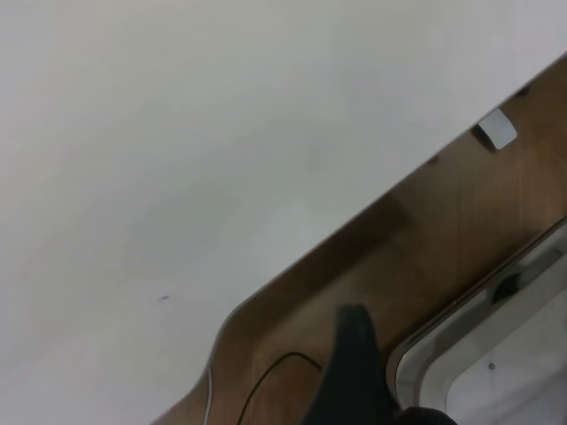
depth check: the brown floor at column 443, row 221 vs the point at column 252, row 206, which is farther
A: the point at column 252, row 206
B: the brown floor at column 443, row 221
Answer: B
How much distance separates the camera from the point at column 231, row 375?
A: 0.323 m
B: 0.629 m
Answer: B
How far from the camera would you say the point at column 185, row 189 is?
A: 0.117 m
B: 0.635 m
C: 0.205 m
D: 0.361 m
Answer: D
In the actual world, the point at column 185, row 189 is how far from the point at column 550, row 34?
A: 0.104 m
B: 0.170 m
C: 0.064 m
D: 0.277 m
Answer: D
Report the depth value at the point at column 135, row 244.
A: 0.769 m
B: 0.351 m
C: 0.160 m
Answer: B
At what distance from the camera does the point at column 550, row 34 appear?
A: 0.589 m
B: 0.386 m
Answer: B
